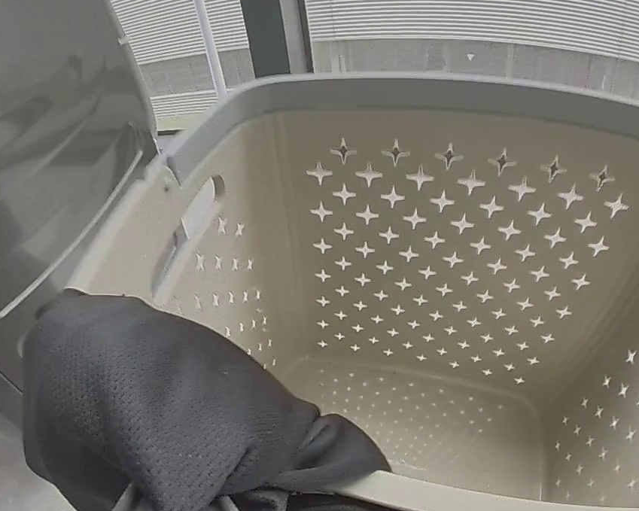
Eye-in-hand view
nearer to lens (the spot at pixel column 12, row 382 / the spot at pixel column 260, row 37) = spot at pixel column 12, row 382
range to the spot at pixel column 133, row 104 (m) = 0.414
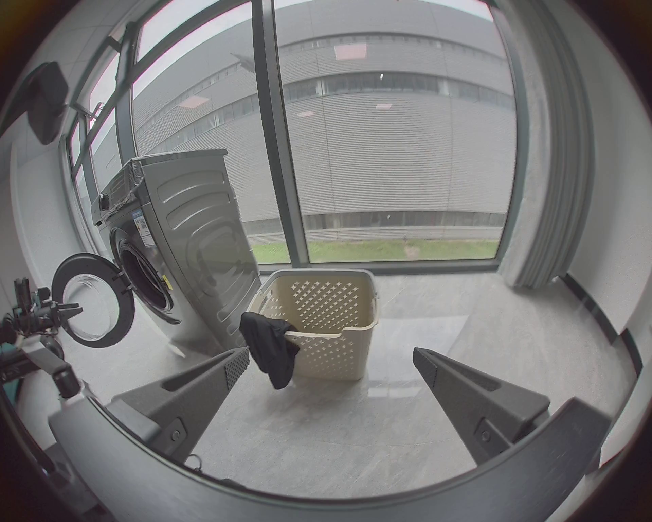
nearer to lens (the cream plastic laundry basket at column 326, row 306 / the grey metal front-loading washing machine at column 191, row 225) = grey metal front-loading washing machine
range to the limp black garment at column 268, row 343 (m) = 0.424
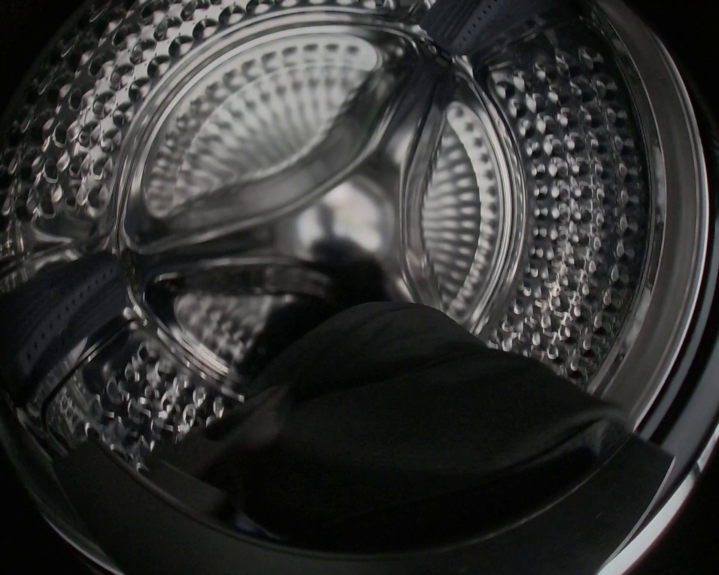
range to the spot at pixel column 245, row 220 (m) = 0.141
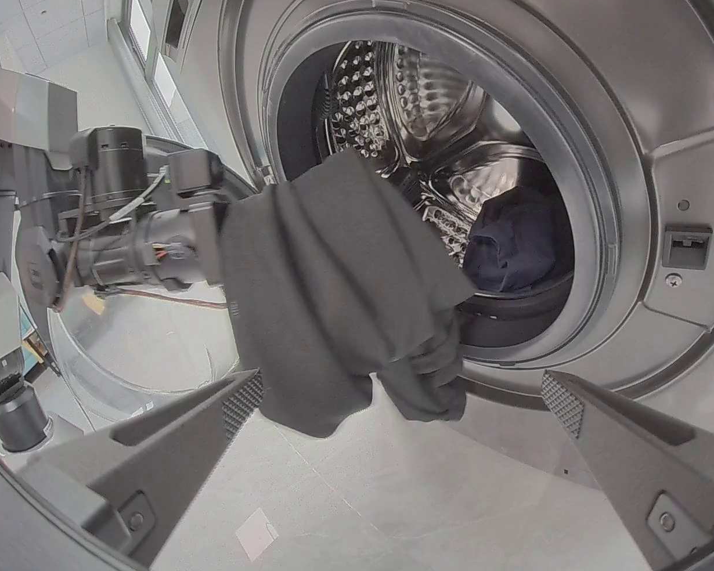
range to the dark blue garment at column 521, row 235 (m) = 0.261
